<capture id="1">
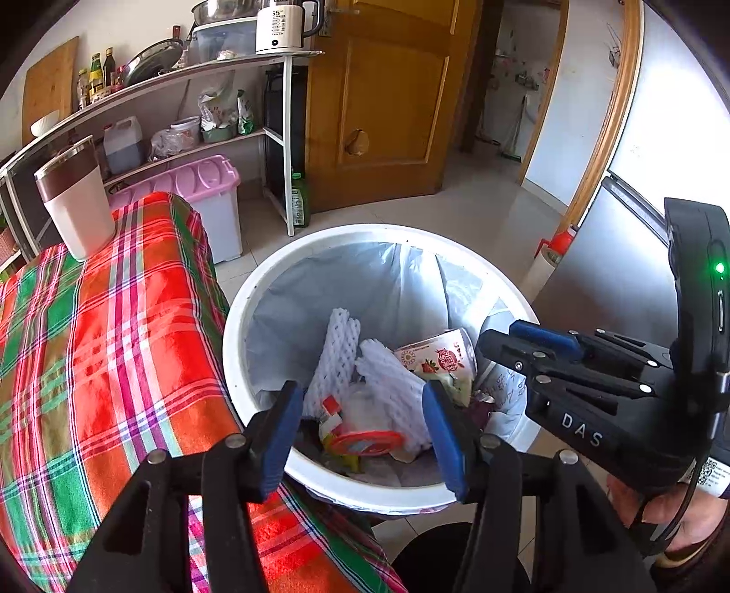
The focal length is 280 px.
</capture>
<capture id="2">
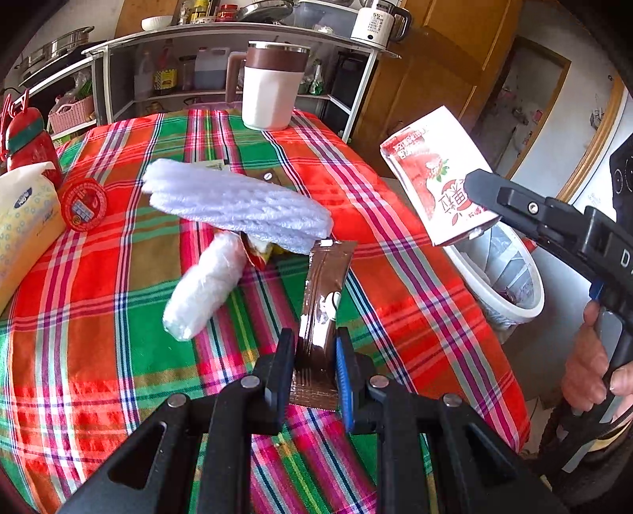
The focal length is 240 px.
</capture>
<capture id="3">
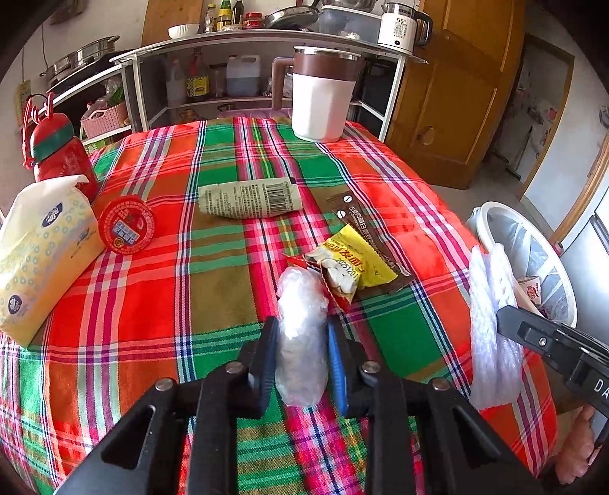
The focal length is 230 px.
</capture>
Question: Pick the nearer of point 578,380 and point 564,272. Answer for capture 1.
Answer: Point 578,380 is in front.

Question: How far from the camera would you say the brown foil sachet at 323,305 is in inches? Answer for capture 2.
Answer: Roughly 4.1 inches.

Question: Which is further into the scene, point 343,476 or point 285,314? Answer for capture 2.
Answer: Point 285,314, by depth.

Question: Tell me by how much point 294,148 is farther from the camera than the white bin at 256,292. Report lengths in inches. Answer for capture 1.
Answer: About 30.9 inches.

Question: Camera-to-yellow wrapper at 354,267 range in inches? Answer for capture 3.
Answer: Close to 5.2 inches.

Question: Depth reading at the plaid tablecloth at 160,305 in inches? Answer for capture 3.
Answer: 5.1 inches.

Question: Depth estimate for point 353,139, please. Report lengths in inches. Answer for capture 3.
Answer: Point 353,139 sits about 12.2 inches away.

